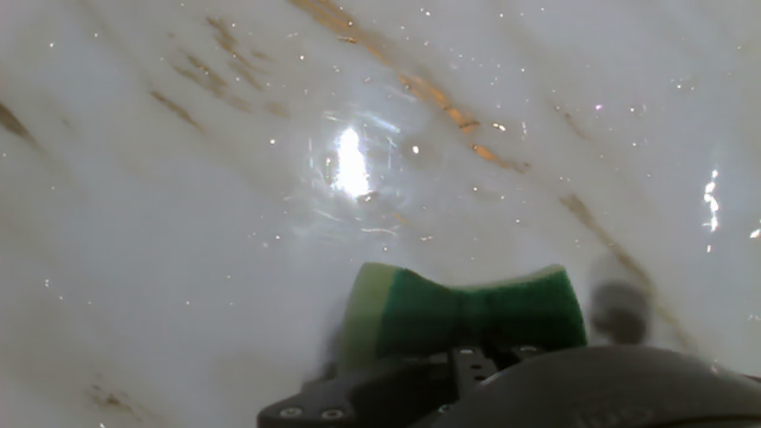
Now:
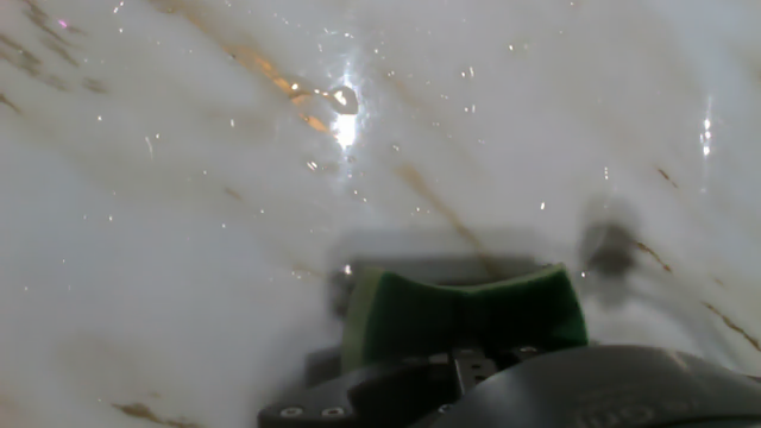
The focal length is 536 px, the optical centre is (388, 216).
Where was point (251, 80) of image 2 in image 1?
[423, 108]
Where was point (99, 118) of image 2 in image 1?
[274, 140]
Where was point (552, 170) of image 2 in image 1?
[723, 209]
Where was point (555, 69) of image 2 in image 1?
[725, 108]
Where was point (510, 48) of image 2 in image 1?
[678, 87]
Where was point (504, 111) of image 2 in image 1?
[674, 147]
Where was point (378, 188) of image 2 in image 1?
[544, 219]
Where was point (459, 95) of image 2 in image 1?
[628, 130]
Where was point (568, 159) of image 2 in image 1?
[740, 199]
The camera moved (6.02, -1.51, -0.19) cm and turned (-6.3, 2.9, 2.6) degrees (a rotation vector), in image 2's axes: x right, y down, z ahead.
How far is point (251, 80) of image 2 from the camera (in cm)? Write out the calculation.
Same point in image 1: (423, 108)
Lens distortion: small
Without the rotation = (423, 108) rotated by (6.3, -2.9, -2.6) degrees = (390, 44)
Shift in x = 390 − 251 = 139 px
Pixels from centre = 390 − 388 = 2 px
Depth = (focal length × move right − pixels from centre × move ahead) / shift = (536 × 6.02 − 2 × (-0.19)) / 139 = (3226.72 − (-0.38)) / 139 = 3227.1 / 139 = 23.2 cm
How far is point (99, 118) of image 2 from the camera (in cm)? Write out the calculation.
Same point in image 1: (274, 140)
Lens distortion: small
Without the rotation = (274, 140) rotated by (6.3, -2.9, -2.6) degrees = (238, 83)
Shift in x = 238 − 99 = 139 px
Pixels from centre = 238 − 388 = -150 px
Depth = (focal length × move right − pixels from centre × move ahead) / shift = (536 × 6.02 − (-150) × (-0.19)) / 139 = (3226.72 − 28.5) / 139 = 3198.22 / 139 = 23.0 cm
